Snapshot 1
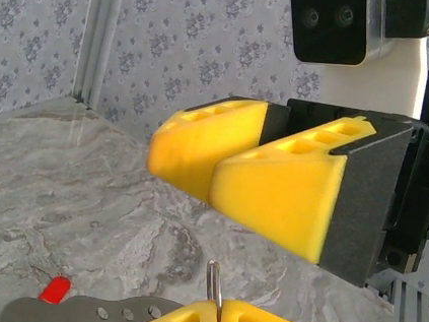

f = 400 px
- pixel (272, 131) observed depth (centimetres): 18.8
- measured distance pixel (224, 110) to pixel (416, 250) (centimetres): 9.7
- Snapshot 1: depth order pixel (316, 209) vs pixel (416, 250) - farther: pixel (416, 250)
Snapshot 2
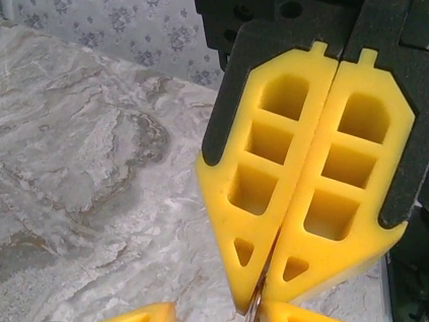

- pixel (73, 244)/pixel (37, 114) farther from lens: pixel (37, 114)
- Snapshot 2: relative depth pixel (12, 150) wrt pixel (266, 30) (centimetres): 35.7
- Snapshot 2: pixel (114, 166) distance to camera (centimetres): 47.7
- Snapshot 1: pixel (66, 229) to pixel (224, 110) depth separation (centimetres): 34.7
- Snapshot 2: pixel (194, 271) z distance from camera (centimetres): 38.9
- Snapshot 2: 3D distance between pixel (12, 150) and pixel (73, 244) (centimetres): 15.4
